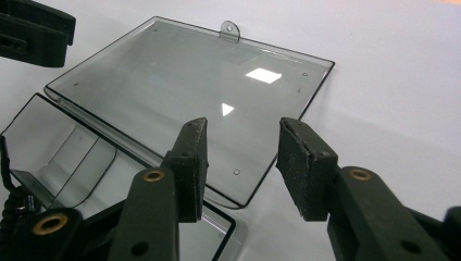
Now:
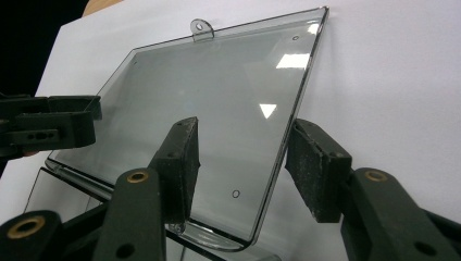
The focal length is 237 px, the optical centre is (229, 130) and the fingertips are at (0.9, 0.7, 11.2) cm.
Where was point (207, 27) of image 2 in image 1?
[236, 31]
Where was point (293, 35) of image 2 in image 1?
[303, 71]
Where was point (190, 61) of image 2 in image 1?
[211, 52]
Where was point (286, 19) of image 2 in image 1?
[302, 56]
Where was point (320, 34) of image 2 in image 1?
[324, 79]
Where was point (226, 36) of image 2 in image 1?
[249, 46]
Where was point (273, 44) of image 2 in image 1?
[287, 70]
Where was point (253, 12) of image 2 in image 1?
[277, 37]
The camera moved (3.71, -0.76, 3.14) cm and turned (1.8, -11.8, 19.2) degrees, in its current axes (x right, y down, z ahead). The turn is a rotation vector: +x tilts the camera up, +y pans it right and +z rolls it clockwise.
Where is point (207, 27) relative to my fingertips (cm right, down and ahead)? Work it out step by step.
Match in image 1: (236, 31)
Lens distortion: small
Without the rotation = (236, 31) rotated by (-1.8, 11.8, -19.2) degrees = (252, 33)
Disparity in x = 252 - 207 = 45 px
Pixels from centre = 252 - 229 = 23 px
Depth = (focal length * move right - pixels from centre * move ahead) / disparity = (237 * 3.71 - 23 * 3.14) / 45 = (879.27 - 72.22) / 45 = 807.05 / 45 = 17.9 cm
Right of the camera = (x - centre x) * depth / focal length = (207 - 229) * 17.9 / 237 = -1.7 cm
Down from the camera = (y - centre y) * depth / focal length = (27 - 130) * 17.9 / 237 = -7.8 cm
From the fingertips = (right, down, depth) - fingertips = (-1.7, -7.8, 17.9) - (0.9, 0.7, 11.2) = (-2.6, -8.5, 6.7) cm
Between the fingers? no
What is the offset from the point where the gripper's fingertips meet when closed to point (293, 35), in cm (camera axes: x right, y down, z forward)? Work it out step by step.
Match in image 1: (303, 71)
Lens distortion: small
Without the rotation = (303, 71) rotated by (-1.8, 11.8, -19.2) degrees = (334, 43)
Disparity in x = 334 - 293 = 41 px
Pixels from centre = 334 - 229 = 105 px
Depth = (focal length * move right - pixels from centre * move ahead) / disparity = (237 * 3.71 - 105 * 3.14) / 41 = (879.27 - 329.7) / 41 = 549.57 / 41 = 13.4 cm
Right of the camera = (x - centre x) * depth / focal length = (293 - 229) * 13.4 / 237 = 3.6 cm
Down from the camera = (y - centre y) * depth / focal length = (35 - 130) * 13.4 / 237 = -5.4 cm
From the fingertips = (right, down, depth) - fingertips = (3.6, -5.4, 13.4) - (0.9, 0.7, 11.2) = (2.7, -6.1, 2.2) cm
Between the fingers? no
